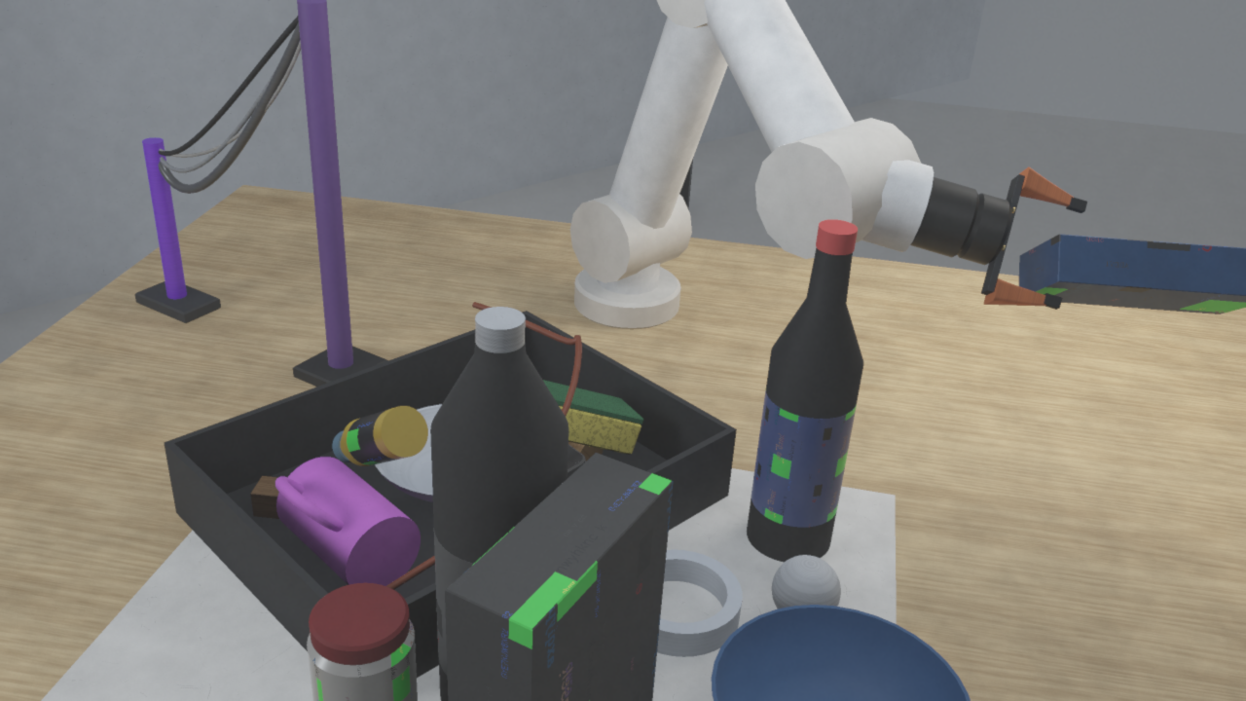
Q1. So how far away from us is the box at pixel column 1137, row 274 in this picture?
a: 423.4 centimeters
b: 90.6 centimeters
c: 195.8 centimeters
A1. b: 90.6 centimeters

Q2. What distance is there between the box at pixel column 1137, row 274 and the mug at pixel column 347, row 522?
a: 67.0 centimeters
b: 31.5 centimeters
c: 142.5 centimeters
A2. a: 67.0 centimeters

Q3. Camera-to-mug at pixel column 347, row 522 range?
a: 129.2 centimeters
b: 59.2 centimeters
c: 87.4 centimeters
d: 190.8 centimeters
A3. c: 87.4 centimeters

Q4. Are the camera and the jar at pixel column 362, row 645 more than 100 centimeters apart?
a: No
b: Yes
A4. a: No

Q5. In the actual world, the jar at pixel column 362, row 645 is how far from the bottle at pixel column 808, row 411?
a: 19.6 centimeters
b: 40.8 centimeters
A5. b: 40.8 centimeters

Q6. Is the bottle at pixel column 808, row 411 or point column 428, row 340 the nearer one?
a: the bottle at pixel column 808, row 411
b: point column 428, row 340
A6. a: the bottle at pixel column 808, row 411

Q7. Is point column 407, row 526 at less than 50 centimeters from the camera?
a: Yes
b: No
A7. b: No

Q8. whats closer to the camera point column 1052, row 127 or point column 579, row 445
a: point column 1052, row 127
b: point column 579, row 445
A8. b: point column 579, row 445

